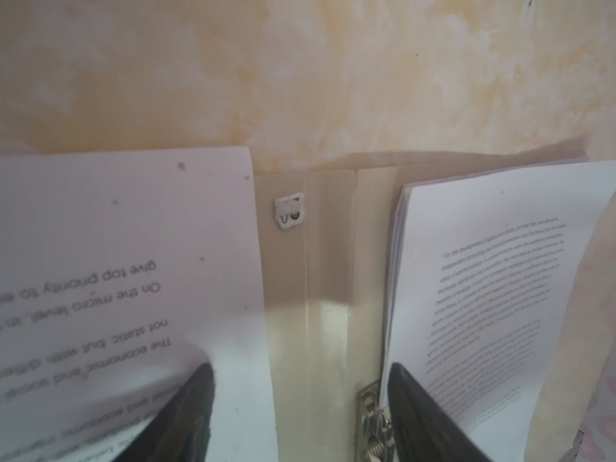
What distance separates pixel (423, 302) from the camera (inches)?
5.6
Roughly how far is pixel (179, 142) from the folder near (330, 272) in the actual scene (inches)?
2.8
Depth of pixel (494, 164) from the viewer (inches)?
5.9
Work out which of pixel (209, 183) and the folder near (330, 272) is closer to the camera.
pixel (209, 183)
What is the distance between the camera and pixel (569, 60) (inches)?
6.5
